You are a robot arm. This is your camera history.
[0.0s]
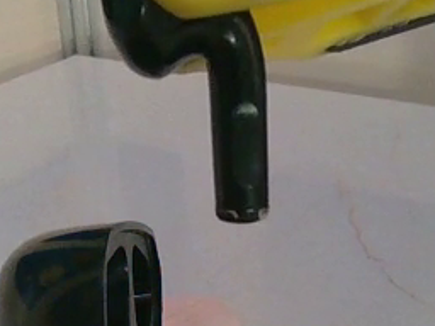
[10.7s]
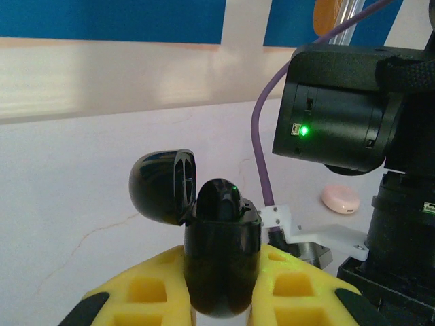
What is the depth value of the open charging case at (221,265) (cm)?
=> about 6.4 cm
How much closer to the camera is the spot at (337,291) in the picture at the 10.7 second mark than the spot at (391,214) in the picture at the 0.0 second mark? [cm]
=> 35.2 cm
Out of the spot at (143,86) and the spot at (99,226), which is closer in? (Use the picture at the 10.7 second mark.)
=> the spot at (99,226)
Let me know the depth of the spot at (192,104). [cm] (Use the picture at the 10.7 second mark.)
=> about 64.0 cm
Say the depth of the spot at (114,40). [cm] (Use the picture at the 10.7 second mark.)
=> about 48.3 cm
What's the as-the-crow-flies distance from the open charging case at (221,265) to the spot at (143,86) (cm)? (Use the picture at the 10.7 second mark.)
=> about 54.6 cm
